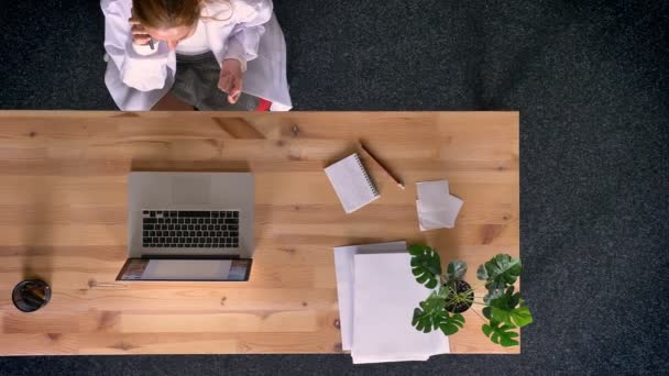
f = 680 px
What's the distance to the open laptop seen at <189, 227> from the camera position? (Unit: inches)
75.9in
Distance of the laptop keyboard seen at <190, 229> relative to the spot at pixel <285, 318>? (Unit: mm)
375mm
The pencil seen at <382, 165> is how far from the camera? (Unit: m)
1.964m
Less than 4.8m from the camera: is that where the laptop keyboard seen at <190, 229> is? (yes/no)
yes
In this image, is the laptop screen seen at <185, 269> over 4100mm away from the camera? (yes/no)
no
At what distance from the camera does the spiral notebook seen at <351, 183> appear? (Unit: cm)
196.6cm
